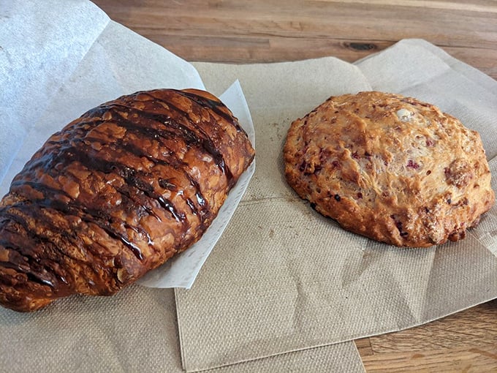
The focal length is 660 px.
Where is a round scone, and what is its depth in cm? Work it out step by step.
Position in the image: (390, 169)
Edge pixels: (286, 138), (494, 200)
Size in pixels = √((494 - 286)² + (200 - 138)²) = 217 px
True size ≈ 10.8 cm
Depth = focal length · true size / size in pixels = 660 · 10.8 / 217 = 32.8 cm
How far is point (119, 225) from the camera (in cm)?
27.6
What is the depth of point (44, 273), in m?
0.272
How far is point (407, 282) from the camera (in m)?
0.315
